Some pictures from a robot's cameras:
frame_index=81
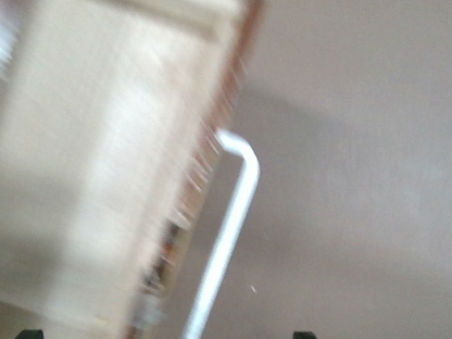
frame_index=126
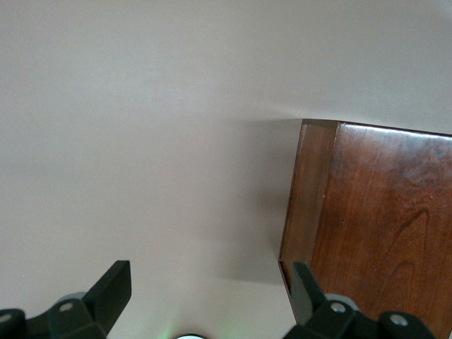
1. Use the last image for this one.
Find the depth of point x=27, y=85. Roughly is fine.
Around 60 centimetres.
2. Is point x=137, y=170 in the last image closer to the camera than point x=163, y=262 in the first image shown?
No.
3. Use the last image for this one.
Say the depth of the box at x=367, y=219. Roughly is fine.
Around 42 centimetres.
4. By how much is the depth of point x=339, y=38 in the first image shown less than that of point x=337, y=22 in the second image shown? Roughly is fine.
13 centimetres.
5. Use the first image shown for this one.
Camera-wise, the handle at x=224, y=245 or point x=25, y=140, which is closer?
Point x=25, y=140.
